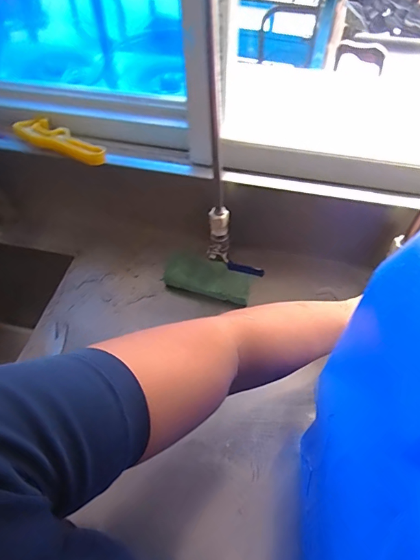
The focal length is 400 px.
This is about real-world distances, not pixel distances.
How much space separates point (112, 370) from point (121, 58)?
81.3 cm

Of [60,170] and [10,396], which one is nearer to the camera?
[10,396]

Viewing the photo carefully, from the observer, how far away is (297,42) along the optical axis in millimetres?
2482

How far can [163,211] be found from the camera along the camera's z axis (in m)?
0.750

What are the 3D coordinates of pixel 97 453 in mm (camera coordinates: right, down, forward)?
(-65, 99, 229)

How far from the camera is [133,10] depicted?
0.939 meters

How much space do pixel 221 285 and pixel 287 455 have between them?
274mm

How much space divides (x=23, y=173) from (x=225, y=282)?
0.406 metres

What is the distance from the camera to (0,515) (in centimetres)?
18.4

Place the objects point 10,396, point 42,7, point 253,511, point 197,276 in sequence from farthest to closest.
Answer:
point 42,7 → point 197,276 → point 253,511 → point 10,396

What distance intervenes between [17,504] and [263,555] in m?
0.386

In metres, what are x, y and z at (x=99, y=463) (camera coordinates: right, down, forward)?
(-0.063, 0.105, 0.230)

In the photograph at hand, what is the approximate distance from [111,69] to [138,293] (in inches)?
20.02

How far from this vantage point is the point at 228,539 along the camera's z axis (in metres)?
0.496

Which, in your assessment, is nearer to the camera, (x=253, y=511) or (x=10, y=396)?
(x=10, y=396)

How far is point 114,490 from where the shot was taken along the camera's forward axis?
1.961ft

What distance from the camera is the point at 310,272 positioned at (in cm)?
76.4

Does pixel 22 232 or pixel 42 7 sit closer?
pixel 22 232

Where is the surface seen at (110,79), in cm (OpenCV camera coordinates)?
(-21.8, -43.7, 87.4)

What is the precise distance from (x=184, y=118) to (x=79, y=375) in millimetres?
526

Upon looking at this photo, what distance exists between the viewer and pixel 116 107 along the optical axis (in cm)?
72.3

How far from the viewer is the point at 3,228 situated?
0.775 meters

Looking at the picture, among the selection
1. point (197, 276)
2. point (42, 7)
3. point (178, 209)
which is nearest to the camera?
point (197, 276)
